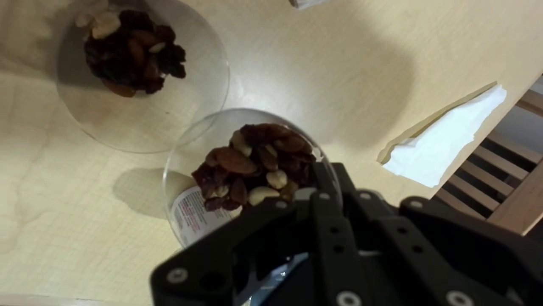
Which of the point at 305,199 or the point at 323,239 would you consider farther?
the point at 305,199

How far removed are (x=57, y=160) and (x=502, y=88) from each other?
62.1 cm

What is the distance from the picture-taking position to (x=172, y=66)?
206 millimetres

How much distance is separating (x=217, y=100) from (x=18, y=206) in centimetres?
17.0

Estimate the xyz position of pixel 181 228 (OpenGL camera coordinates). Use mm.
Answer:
(-79, -65, -270)

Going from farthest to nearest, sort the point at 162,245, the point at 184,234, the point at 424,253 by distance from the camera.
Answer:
the point at 162,245, the point at 184,234, the point at 424,253

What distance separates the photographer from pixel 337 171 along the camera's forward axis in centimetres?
15.4

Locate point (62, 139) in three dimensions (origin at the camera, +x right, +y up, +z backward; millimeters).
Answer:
(-153, 10, -225)

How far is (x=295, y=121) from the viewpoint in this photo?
12.93 inches

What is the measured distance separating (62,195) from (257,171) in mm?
172

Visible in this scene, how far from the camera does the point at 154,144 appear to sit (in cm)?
26.3

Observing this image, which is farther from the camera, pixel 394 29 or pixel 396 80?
pixel 396 80

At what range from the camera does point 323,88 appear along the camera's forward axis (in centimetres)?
32.5

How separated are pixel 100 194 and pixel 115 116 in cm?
7.2

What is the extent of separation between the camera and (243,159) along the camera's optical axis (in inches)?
7.06

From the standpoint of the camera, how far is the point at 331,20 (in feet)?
0.953

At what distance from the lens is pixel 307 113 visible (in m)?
0.331

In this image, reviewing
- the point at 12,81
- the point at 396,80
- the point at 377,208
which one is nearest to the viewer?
the point at 377,208

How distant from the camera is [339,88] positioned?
336 millimetres

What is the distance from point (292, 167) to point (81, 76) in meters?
0.158

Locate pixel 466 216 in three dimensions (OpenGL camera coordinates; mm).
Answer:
(71, -23, -114)

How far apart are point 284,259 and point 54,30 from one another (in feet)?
0.645

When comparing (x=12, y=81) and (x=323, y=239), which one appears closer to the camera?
(x=323, y=239)
